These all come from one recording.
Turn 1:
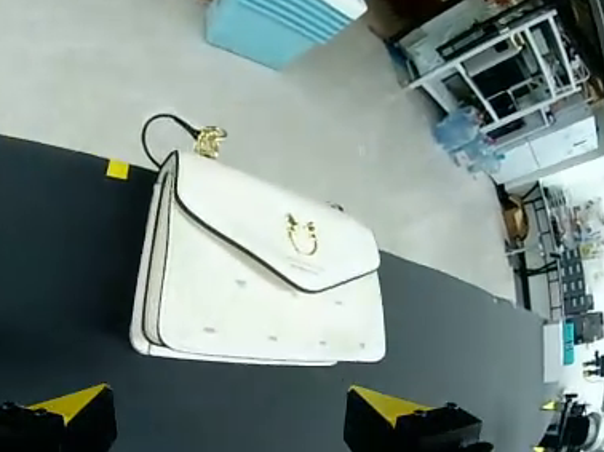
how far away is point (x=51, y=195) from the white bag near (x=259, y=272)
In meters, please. ~0.159 metres
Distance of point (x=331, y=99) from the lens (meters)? ~2.013 metres
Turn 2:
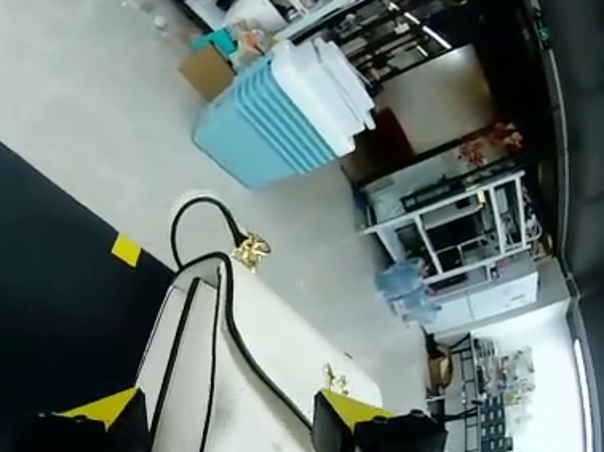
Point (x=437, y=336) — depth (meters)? ~4.862 metres
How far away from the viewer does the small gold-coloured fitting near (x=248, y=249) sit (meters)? ~0.201 metres
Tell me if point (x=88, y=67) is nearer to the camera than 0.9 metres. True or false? false
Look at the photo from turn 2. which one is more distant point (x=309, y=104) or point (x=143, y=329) point (x=309, y=104)
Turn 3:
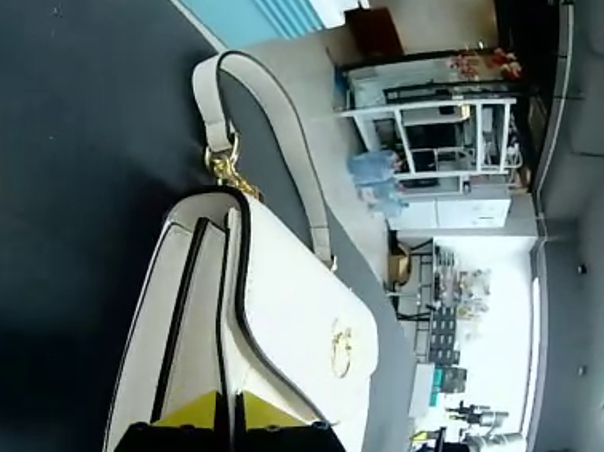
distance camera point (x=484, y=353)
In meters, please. ~4.718 metres
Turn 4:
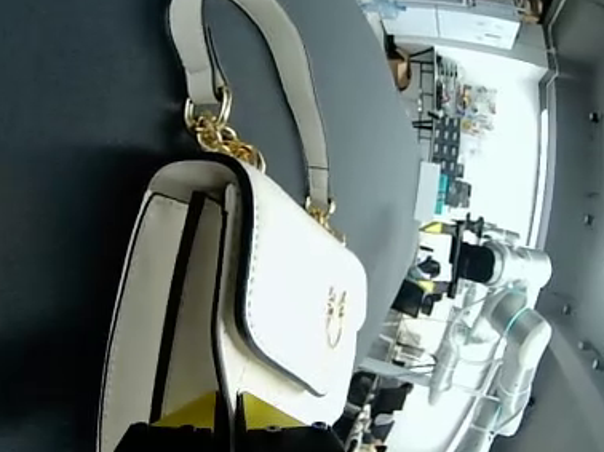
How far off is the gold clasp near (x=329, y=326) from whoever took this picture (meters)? ~0.160 metres
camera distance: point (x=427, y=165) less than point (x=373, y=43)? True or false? false
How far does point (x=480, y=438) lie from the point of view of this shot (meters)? ~0.718 metres
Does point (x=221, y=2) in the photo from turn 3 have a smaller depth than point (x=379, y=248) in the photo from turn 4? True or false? false
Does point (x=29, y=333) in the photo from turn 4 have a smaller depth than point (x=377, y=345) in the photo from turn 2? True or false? true
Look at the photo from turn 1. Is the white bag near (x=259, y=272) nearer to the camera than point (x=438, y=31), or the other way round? the white bag near (x=259, y=272)
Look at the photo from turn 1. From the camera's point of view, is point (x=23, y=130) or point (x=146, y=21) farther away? point (x=146, y=21)
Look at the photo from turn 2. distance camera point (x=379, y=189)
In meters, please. ~3.708 metres
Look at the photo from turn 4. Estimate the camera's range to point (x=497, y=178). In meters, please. ~4.774 metres
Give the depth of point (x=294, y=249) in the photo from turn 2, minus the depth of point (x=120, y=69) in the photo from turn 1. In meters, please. 0.994 metres
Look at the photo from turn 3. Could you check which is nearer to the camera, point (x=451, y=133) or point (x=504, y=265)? point (x=451, y=133)
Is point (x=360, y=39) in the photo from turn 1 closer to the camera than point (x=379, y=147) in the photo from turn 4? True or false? false
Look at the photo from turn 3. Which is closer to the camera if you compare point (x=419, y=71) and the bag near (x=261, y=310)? the bag near (x=261, y=310)
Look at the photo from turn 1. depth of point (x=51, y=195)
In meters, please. ~0.192 metres
